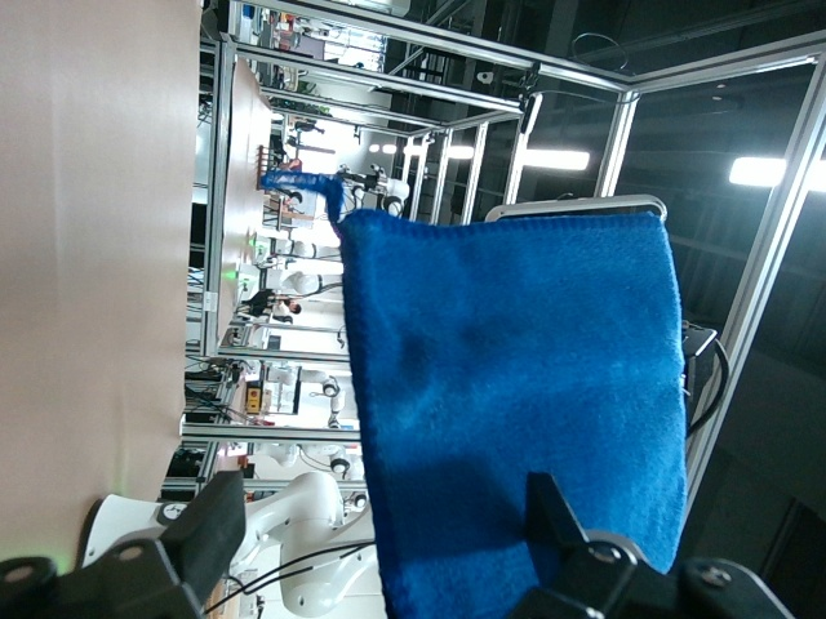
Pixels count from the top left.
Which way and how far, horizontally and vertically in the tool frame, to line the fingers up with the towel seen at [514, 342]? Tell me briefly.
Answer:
It's 4.3 cm to the right and 5.2 cm up.
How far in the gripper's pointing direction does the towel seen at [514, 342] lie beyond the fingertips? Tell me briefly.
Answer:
Still 1.0 cm.
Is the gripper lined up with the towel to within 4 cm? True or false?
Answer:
False.
